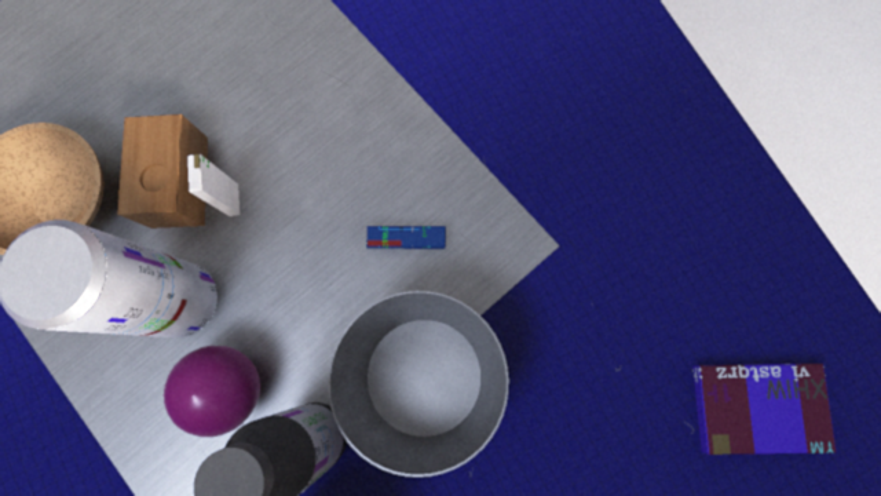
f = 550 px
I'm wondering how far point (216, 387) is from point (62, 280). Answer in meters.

0.106

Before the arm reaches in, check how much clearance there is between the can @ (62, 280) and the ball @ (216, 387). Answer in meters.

0.017

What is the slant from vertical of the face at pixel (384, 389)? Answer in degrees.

90

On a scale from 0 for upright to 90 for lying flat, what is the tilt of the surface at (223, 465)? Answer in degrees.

90

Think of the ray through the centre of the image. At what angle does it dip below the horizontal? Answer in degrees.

79

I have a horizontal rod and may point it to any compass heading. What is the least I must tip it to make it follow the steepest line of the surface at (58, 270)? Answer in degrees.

0

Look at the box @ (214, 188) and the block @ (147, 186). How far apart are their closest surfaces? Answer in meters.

0.016

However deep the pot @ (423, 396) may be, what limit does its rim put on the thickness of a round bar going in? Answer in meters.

0.101

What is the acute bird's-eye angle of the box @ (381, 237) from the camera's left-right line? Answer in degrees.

0

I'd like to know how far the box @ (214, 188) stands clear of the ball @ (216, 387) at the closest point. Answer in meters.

0.093

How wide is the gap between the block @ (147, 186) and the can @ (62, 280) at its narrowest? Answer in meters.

0.027

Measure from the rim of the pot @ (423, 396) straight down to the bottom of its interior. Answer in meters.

0.058

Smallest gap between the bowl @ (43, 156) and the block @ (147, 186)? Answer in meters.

0.020

